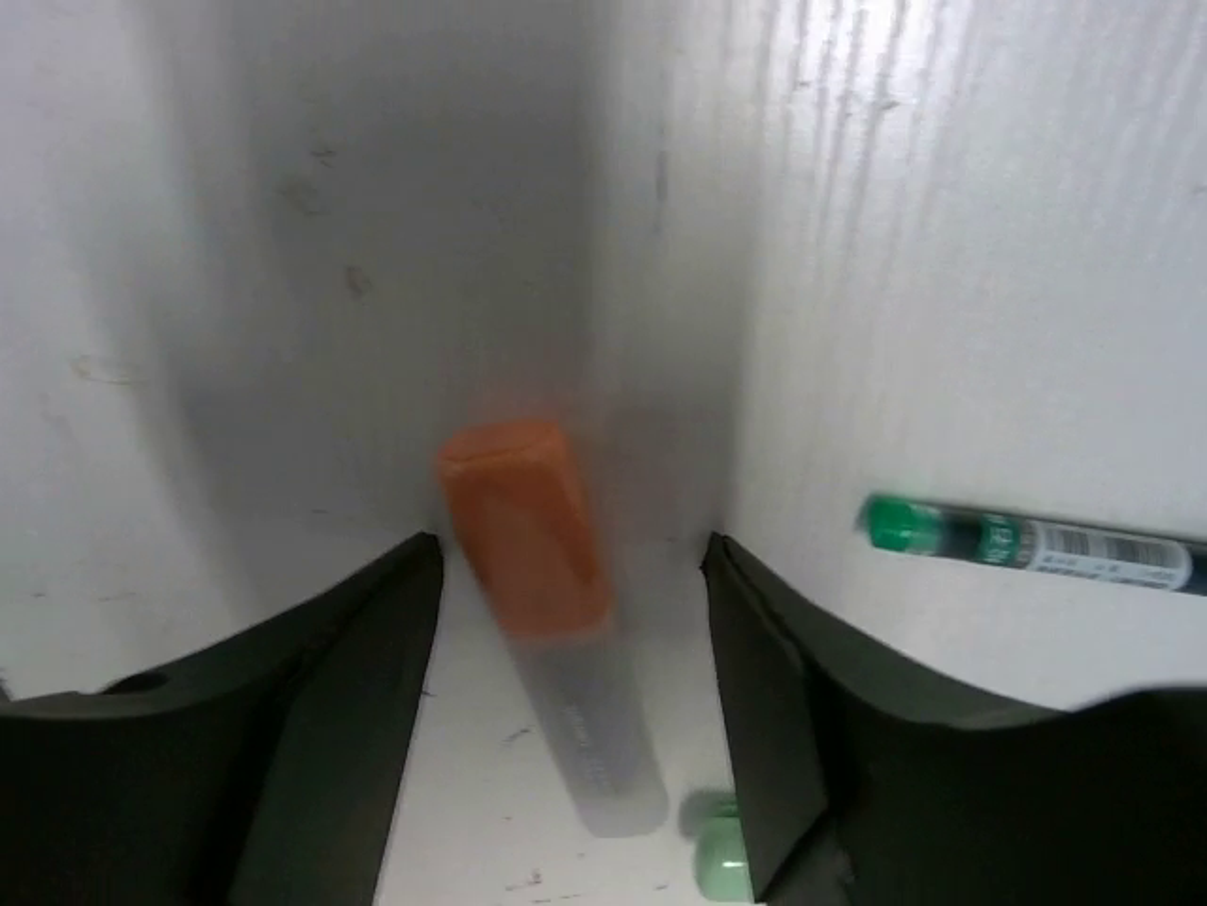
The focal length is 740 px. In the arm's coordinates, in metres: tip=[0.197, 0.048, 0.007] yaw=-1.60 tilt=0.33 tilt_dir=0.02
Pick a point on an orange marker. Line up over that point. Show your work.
Orange marker: pixel (510, 476)
Going straight down, the gripper lands at: (572, 546)
Offset right in the image ≈ -0.009 m
Offset up in the image ≈ 0.028 m
Image right, in the arm's axes = (cos(yaw), sin(yaw)) = (cos(-1.60), sin(-1.60)) = (-0.029, -1.000)
Image up, in the arm's axes = (-sin(yaw), cos(yaw)) = (1.000, -0.029)
Move = offset right · image right + offset up · image up = -0.009 · (-0.029, -1.000) + 0.028 · (1.000, -0.029) = (0.028, 0.008) m
New position = tip + move = (0.197, 0.048) + (0.028, 0.008) = (0.225, 0.056) m
Length of the move = √(0.028² + 0.008²) = 0.029 m
Lined up before moving (within 0.02 m)? 0.029 ≥ 0.02, so no
